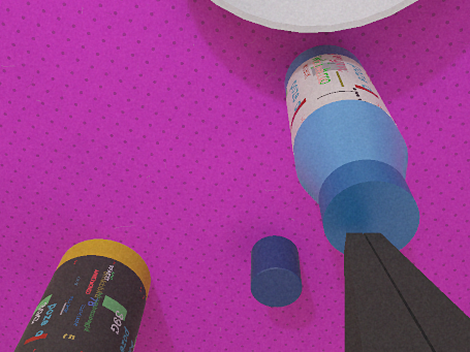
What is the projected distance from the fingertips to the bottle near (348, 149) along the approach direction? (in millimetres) 25 millimetres
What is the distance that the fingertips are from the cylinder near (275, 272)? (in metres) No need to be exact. 0.14 metres
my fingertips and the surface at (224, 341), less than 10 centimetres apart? No
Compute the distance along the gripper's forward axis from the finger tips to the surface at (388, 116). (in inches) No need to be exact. 2 inches
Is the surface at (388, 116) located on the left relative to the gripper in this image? No
